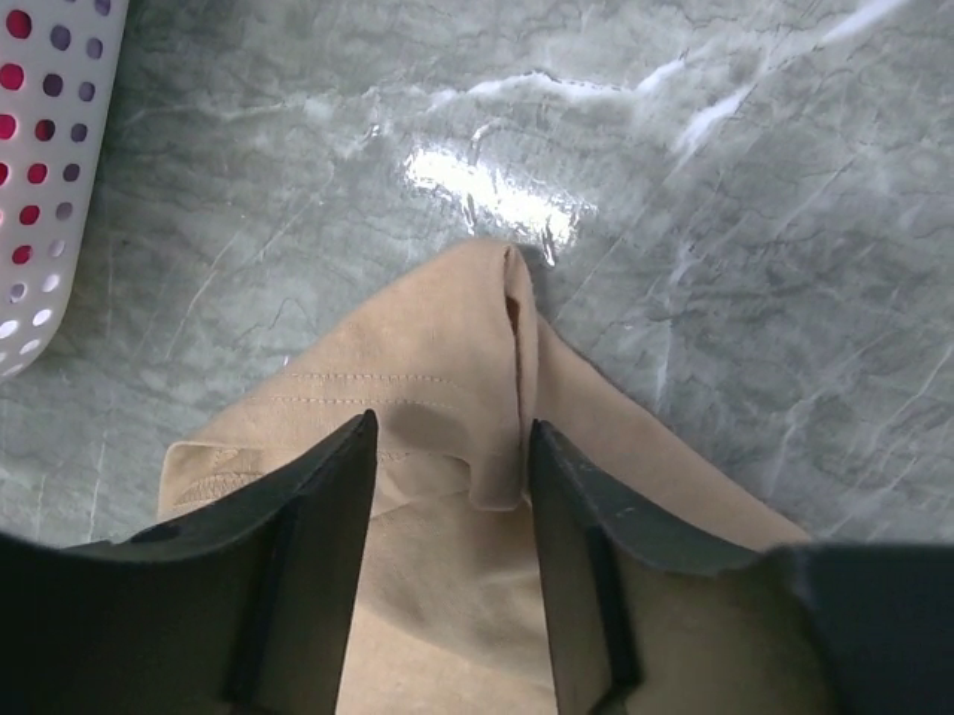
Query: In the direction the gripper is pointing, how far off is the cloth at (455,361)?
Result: 1.4 cm
